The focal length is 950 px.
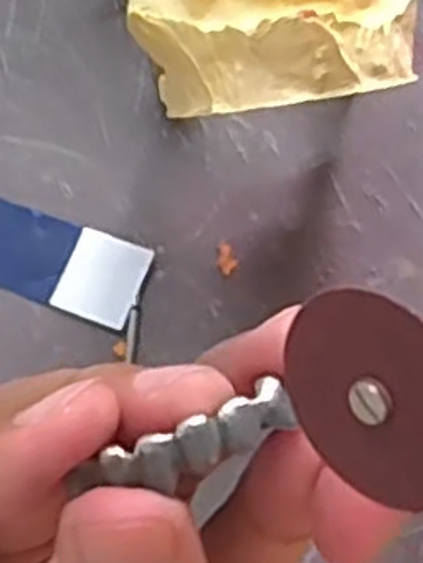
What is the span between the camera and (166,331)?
0.742 feet

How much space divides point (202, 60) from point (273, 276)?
0.073 meters

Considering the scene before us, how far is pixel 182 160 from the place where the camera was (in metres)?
0.238

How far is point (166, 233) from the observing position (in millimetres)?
233

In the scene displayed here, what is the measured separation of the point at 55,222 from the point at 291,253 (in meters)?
0.059

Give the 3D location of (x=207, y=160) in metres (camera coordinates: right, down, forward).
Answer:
(-0.001, -0.031, 0.238)

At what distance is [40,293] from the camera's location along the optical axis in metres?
0.229

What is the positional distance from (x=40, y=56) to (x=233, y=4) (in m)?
0.092

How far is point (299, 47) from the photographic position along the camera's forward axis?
0.539 ft

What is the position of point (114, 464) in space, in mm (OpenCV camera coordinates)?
(-13, 24, 128)

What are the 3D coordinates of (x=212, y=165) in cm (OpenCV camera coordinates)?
(0.0, -2.9, 23.8)

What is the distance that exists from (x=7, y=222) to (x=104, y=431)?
4.64 inches

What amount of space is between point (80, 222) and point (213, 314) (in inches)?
1.59

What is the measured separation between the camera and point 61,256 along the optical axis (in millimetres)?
231

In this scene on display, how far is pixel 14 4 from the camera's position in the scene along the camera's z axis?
0.253 m

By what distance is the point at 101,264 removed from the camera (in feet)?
0.751

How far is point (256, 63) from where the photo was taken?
0.166 m

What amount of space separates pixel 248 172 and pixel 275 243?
20mm

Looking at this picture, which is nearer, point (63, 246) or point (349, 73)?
point (349, 73)
